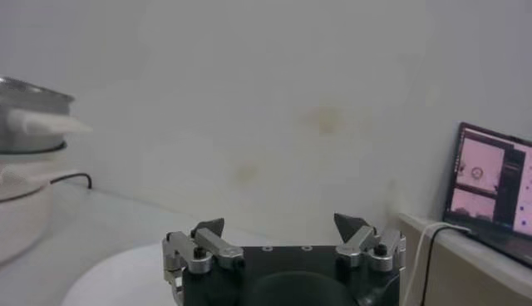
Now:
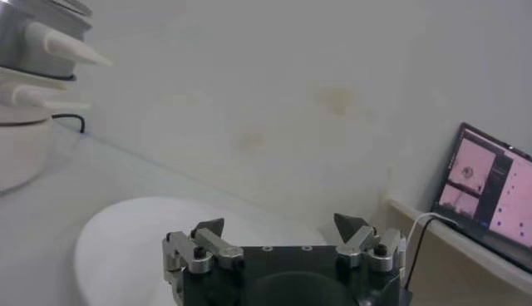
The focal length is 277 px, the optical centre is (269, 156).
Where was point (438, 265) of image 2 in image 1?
[451, 280]
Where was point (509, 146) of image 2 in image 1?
[518, 139]
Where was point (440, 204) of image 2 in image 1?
[453, 210]
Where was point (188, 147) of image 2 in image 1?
[188, 188]
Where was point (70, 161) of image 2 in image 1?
[74, 219]
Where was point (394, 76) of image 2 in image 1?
[380, 88]
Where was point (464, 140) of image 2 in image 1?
[466, 140]
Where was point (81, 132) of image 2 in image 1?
[89, 188]
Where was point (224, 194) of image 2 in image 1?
[227, 230]
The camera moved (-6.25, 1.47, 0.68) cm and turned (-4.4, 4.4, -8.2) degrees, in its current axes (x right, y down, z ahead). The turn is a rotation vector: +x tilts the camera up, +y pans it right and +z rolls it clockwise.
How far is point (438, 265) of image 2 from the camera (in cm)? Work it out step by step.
Same point in image 1: (451, 280)
Lens distortion: small
Without the rotation = (451, 280) rotated by (4.4, -4.4, 8.2) degrees = (400, 272)
Disparity in x = 400 − 438 = -38 px
Pixels from centre = 400 − 269 = 131 px
Depth = (focal length × move right − pixels from centre × move ahead) ÷ disparity = (277 × (-6.25) − 131 × 0.68) ÷ (-38) = (-1731.25 − 89.08) ÷ (-38) = -1820.33 ÷ (-38) = 47.9 cm
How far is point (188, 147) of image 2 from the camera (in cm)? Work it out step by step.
Same point in image 1: (188, 188)
Lens distortion: small
Without the rotation = (188, 188) rotated by (4.4, -4.4, 8.2) degrees = (162, 154)
Disparity in x = 162 − 188 = -26 px
Pixels from centre = 162 − 269 = -107 px
Depth = (focal length × move right − pixels from centre × move ahead) ÷ disparity = (277 × (-6.25) − (-107) × 0.68) ÷ (-26) = (-1731.25 − (-72.76)) ÷ (-26) = -1658.49 ÷ (-26) = 63.8 cm
